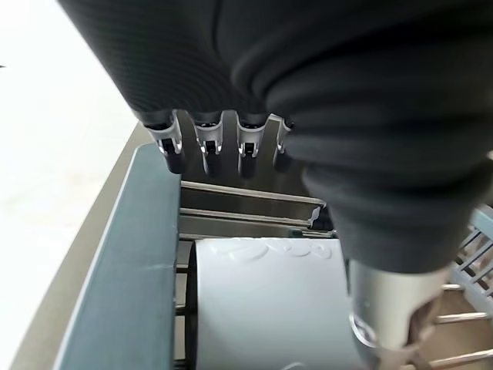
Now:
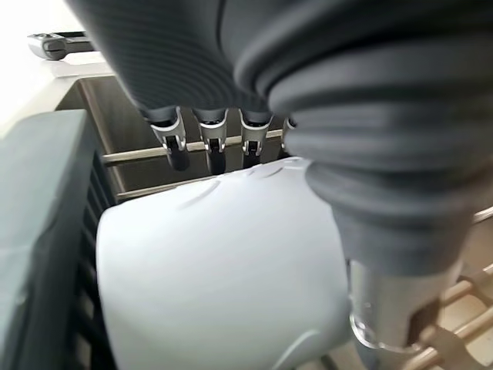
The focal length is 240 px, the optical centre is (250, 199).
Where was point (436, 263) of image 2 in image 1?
on the gripper
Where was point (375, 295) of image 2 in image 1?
on the gripper
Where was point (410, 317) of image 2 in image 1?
on the gripper
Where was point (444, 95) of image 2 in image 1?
on the gripper
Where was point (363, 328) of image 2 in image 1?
on the gripper
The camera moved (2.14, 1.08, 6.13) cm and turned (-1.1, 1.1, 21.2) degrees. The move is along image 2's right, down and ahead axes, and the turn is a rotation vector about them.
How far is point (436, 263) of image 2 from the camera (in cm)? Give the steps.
In image 1: it moves with the camera, so can't triangulate
Estimated depth: about 6.1 cm
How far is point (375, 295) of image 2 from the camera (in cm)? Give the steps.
In image 1: it moves with the camera, so can't triangulate
Estimated depth: about 7.0 cm
